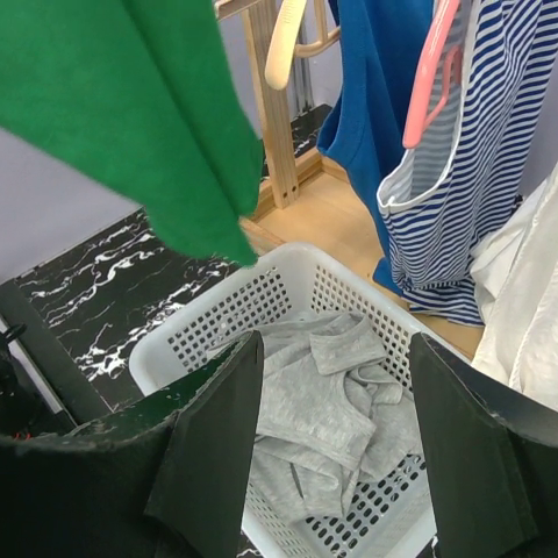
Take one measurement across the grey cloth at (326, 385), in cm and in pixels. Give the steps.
Real size ≈ 23.1 cm
Edges: (318, 314), (342, 517)
Size in pixels = √((342 - 318)² + (517 - 314)²) = 204 px
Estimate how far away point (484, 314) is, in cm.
57.0
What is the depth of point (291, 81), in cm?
98.9
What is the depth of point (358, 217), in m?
0.767
